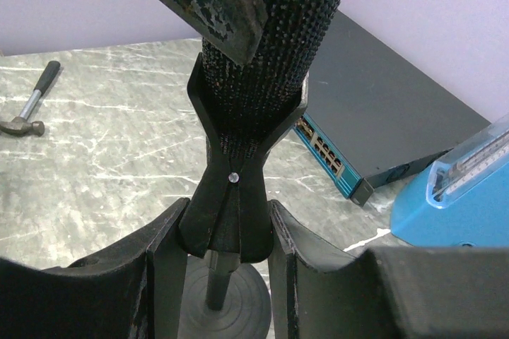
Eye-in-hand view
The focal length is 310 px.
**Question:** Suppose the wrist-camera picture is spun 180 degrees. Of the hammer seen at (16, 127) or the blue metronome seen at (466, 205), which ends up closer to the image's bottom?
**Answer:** The hammer.

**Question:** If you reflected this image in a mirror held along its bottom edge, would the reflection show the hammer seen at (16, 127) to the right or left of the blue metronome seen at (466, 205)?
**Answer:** Left.

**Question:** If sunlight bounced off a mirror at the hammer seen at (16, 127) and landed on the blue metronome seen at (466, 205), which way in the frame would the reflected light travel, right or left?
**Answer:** Right.

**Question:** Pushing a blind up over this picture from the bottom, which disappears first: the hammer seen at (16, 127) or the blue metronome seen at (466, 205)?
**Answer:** The blue metronome.

